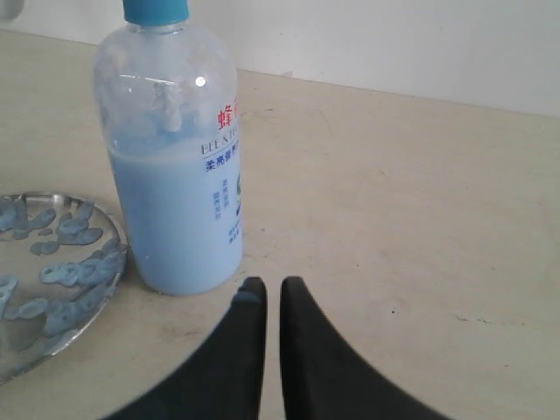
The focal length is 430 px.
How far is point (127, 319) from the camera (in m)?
0.303
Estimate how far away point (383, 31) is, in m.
0.557
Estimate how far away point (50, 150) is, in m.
0.481
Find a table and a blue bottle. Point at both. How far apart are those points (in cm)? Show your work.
Table: pixel (420, 192), depth ~ 42.0 cm
Blue bottle: pixel (175, 192), depth ~ 26.3 cm
Gap in the image plane ~ 20.1 cm
Depth gap = 42.0 - 26.3 = 15.7 cm
Straight-line distance = sqrt(gap in the image plane**2 + depth gap**2) = sqrt(20.1**2 + 15.7**2) = 25.5 cm
